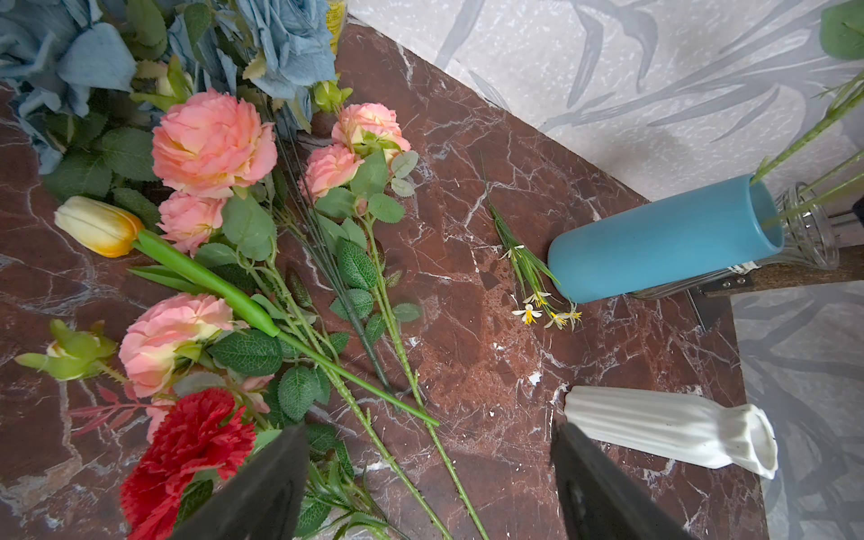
the white ribbed vase seen at [685, 428] separation from fingertips = 31.2cm
remaining TCP advance to the red flower seen at [196, 445] = 4.2cm
the blue cylinder vase seen at [694, 233] L/R of the fingertips = right
forward gap from the gripper tips along the gripper's pointing direction to the blue cylinder vase seen at [694, 233] = 21.0cm
